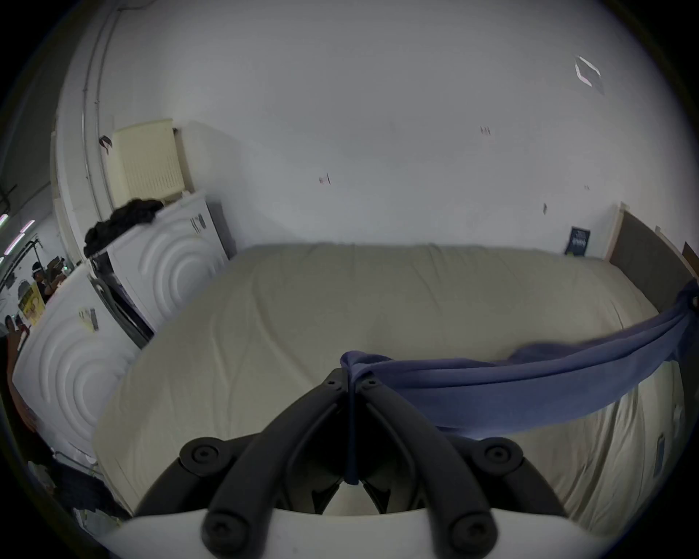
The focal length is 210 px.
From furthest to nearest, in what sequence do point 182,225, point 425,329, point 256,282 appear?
point 182,225, point 256,282, point 425,329

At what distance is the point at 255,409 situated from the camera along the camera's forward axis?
295mm

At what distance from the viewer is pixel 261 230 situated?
1.006 meters

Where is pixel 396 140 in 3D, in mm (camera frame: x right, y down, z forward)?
(174, -520, 646)

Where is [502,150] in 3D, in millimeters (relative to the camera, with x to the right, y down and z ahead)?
(592, -504, 557)

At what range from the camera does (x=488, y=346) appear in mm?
343

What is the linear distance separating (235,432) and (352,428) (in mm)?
322

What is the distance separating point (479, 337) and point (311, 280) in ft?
1.490

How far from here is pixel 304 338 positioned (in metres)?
0.419

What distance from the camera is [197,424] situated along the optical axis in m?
0.258

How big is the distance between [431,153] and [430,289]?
0.531m

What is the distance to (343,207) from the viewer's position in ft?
2.809

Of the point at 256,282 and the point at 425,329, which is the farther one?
the point at 256,282

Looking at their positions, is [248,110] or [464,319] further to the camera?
[248,110]

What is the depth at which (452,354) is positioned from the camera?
0.346 m

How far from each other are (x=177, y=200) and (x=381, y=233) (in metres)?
0.979

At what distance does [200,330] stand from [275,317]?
22.9cm

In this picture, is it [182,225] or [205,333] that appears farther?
[182,225]

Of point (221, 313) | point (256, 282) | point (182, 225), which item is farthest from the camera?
point (182, 225)

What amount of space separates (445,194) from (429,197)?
0.219 ft

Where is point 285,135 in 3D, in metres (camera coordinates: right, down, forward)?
(-0.264, -0.601, 0.695)

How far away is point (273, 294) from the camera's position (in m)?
0.551

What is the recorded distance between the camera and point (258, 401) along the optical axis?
308 mm
